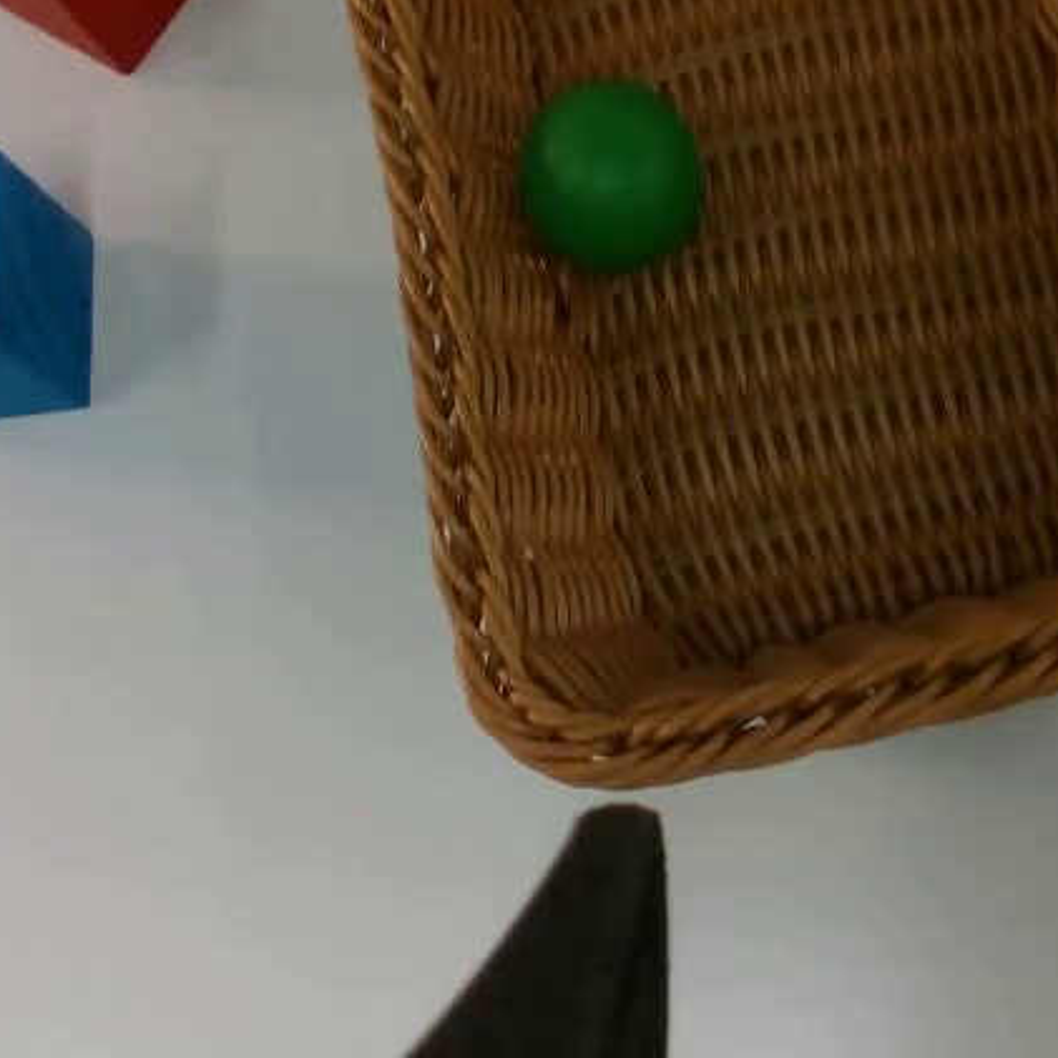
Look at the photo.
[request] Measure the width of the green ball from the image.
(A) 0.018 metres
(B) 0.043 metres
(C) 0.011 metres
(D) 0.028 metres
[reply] (B)
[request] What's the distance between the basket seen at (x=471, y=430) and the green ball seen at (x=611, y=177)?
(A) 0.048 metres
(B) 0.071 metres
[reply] (B)
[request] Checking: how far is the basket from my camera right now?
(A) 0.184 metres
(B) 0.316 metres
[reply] (B)
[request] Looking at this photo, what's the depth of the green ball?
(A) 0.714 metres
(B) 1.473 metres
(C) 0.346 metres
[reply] (C)
